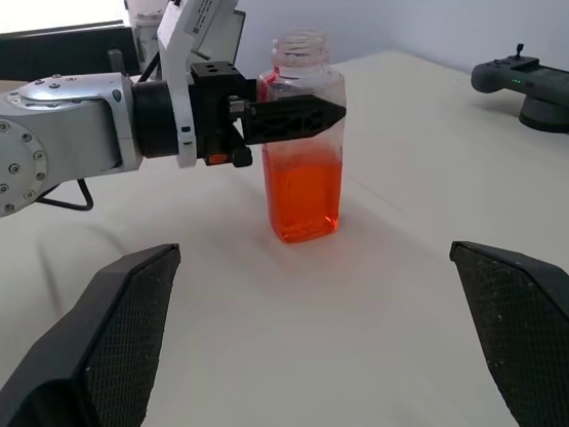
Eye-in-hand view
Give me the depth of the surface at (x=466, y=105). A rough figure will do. 57cm.
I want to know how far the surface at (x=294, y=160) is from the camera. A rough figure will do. 29cm.
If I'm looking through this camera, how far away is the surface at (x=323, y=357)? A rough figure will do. 25cm.
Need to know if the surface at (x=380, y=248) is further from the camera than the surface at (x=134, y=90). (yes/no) Yes.
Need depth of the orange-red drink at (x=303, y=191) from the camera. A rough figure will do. 31cm.
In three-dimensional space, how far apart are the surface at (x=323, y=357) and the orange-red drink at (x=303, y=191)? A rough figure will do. 12cm.
